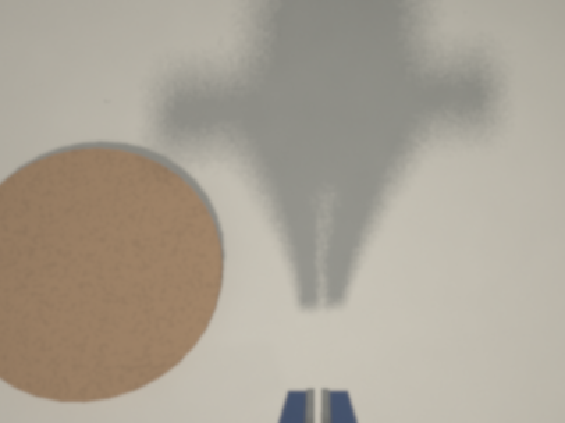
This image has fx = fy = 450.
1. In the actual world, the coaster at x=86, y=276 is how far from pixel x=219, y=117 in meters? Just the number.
0.080
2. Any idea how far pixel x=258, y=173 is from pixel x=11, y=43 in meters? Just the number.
0.111
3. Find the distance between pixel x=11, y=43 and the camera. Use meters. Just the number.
0.196
